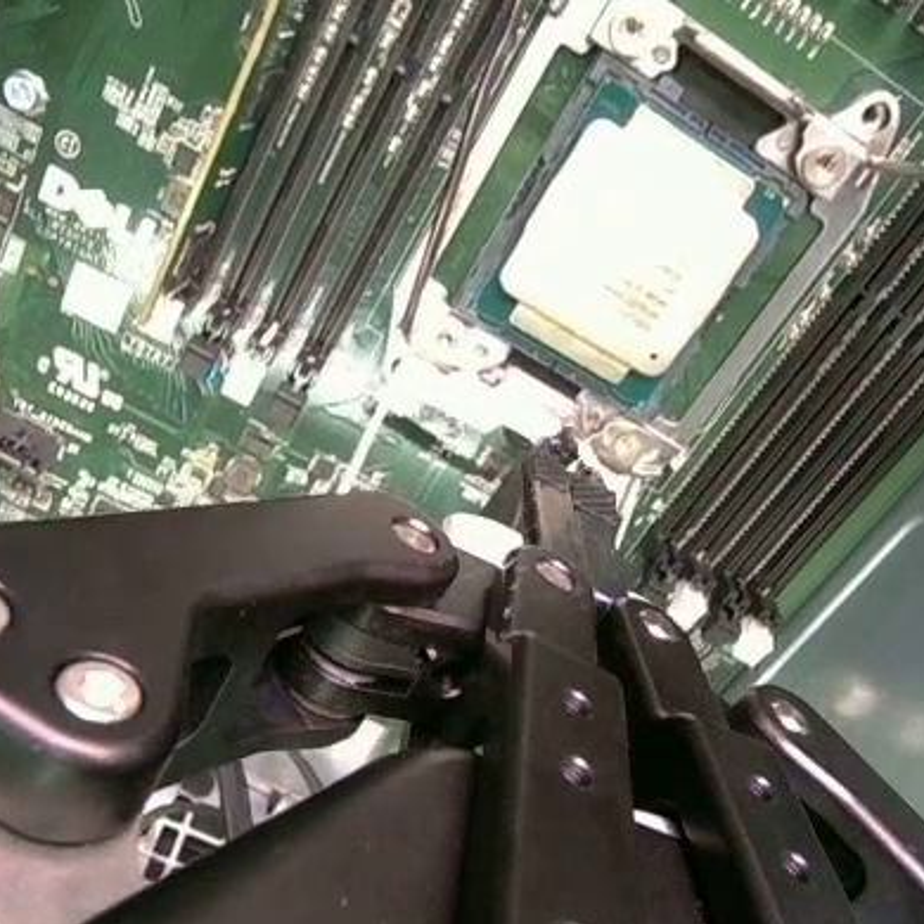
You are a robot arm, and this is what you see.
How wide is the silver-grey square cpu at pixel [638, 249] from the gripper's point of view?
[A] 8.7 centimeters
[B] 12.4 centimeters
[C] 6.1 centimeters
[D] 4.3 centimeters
[D] 4.3 centimeters

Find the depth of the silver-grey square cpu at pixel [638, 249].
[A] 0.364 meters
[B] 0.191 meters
[B] 0.191 meters

